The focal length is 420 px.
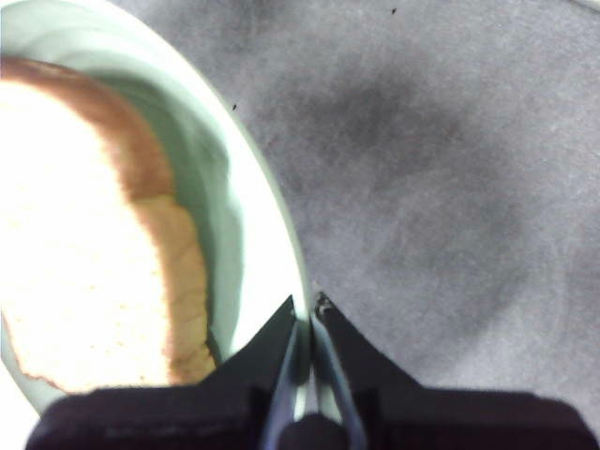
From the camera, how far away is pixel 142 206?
0.480 ft

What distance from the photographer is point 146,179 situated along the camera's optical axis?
149mm

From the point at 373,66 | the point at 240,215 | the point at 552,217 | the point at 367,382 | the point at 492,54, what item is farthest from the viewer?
the point at 373,66

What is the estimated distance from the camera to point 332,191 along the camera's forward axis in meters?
0.256

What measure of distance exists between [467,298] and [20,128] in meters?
0.205

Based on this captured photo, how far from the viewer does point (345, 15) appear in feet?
0.877

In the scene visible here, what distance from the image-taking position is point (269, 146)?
0.921 feet

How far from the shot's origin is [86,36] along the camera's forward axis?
151 mm

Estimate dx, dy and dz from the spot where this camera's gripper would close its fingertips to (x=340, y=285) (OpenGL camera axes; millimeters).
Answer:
(19, -10, -111)

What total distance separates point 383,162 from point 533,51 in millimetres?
92

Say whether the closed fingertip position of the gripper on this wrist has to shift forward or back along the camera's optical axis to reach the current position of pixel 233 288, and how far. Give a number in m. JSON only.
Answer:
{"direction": "forward", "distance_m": 0.023}

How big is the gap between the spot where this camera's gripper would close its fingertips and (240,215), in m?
0.040

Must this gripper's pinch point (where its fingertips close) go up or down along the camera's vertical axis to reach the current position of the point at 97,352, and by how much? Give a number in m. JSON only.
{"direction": "down", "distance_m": 0.025}

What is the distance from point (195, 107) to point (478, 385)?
0.598 ft

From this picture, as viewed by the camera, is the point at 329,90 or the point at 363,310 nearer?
the point at 363,310

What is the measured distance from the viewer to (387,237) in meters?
0.234

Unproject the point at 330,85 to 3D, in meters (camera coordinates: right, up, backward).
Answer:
(0.014, 0.087, -0.266)

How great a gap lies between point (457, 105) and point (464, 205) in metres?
0.055

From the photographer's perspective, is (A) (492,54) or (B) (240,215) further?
(A) (492,54)

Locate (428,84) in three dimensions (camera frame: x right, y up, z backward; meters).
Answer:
(0.068, 0.078, -0.237)

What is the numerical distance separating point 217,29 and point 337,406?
299mm

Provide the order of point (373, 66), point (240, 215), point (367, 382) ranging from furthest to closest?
point (373, 66) > point (240, 215) > point (367, 382)

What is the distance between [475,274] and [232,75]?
8.29 inches

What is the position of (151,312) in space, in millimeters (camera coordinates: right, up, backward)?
(-56, -32, -152)

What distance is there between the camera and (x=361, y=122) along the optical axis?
253 mm

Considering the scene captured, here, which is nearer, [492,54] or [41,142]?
[41,142]

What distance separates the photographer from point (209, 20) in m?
0.318
